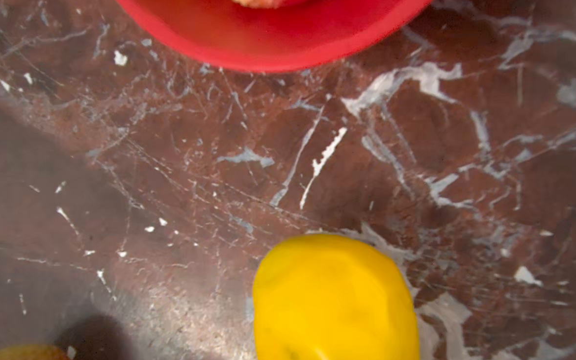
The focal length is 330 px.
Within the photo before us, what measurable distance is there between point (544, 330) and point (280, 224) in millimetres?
98

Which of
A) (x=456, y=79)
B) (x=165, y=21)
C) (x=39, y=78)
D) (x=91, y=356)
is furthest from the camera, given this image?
(x=39, y=78)

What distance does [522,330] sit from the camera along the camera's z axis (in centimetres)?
9.7

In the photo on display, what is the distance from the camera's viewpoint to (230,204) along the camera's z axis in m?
0.132

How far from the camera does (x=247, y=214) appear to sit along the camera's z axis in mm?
129

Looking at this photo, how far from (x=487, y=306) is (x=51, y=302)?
0.170m

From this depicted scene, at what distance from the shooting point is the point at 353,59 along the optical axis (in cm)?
12.5

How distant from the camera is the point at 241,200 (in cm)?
13.1

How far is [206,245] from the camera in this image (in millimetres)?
132

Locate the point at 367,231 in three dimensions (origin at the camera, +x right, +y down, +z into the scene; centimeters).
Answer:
(2.9, 1.8, 11.6)

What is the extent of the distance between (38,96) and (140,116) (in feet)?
0.156

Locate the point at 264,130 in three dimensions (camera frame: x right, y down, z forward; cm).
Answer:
(-0.8, -1.7, 13.1)

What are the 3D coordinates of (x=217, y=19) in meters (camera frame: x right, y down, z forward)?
(-0.018, -0.039, 0.097)

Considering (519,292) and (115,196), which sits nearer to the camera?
(519,292)

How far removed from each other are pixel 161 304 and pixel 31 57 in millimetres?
113

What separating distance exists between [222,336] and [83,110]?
0.103 metres

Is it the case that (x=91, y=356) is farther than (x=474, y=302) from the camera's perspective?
Yes

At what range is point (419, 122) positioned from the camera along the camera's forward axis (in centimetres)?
11.5

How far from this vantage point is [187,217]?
0.136 m

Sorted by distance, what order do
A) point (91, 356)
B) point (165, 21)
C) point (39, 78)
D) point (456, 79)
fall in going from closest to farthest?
point (165, 21), point (456, 79), point (91, 356), point (39, 78)

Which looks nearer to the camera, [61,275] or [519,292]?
[519,292]

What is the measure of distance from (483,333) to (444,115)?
7.3 cm

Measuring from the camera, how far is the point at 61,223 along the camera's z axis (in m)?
0.151
